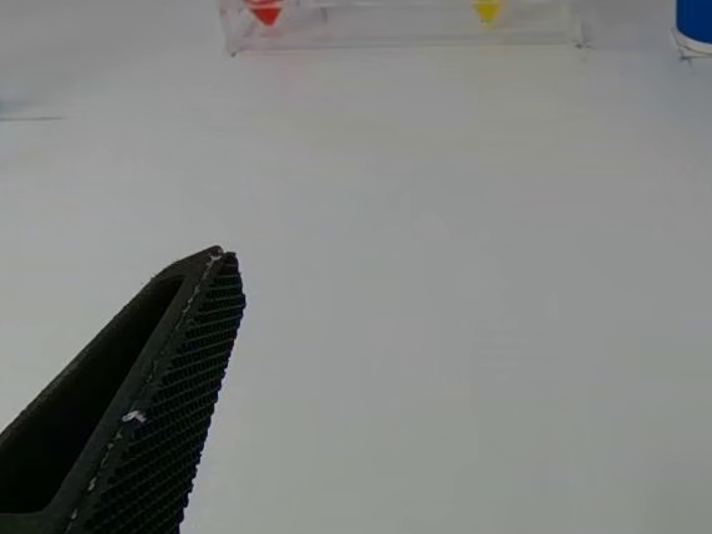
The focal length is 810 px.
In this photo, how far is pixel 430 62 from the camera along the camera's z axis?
0.523m

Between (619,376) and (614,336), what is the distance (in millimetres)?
22

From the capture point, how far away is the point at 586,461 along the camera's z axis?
0.257 m

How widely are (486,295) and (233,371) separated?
10.4cm

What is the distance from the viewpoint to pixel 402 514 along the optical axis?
25.2 cm

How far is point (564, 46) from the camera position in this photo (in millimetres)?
522

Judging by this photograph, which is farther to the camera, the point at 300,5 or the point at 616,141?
the point at 300,5

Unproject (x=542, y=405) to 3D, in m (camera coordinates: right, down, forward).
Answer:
(0.066, 0.049, 0.280)

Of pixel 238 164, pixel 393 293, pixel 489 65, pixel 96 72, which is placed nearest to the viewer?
pixel 393 293

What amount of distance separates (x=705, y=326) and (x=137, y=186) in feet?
0.939

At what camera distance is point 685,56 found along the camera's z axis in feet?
1.624

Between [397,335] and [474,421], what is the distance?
0.055m

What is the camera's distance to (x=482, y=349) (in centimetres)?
30.6

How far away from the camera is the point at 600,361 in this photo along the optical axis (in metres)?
0.292

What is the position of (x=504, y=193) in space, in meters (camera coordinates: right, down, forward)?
(0.073, -0.036, 0.391)

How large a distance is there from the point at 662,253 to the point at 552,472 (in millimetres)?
132

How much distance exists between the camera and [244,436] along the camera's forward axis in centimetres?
28.8

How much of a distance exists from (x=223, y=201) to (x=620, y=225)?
19.3 centimetres

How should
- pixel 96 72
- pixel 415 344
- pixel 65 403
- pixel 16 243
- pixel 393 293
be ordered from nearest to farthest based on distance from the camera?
pixel 65 403 < pixel 415 344 < pixel 393 293 < pixel 16 243 < pixel 96 72

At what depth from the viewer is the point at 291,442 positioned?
0.282 metres

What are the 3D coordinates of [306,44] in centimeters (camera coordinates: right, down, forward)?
(-3.0, -14.9, 56.0)

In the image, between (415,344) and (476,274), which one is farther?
(476,274)

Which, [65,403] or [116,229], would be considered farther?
[116,229]
